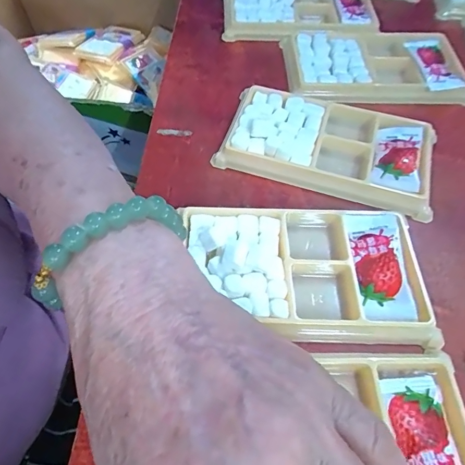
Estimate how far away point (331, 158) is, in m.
0.25
